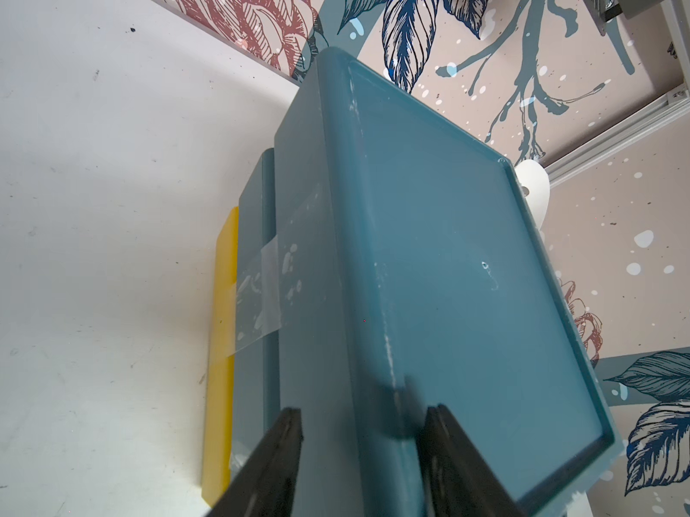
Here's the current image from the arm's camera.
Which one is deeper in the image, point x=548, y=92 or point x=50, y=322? point x=548, y=92
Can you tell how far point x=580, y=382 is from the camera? approx. 17.3 centimeters
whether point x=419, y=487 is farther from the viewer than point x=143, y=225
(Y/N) N
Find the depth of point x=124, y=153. approx. 29.6 centimeters
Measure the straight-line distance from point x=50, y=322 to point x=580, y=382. approx. 36.5 centimeters
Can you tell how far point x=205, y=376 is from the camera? approx. 26.4 centimeters
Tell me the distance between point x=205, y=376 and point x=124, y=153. approx. 21.7 centimeters
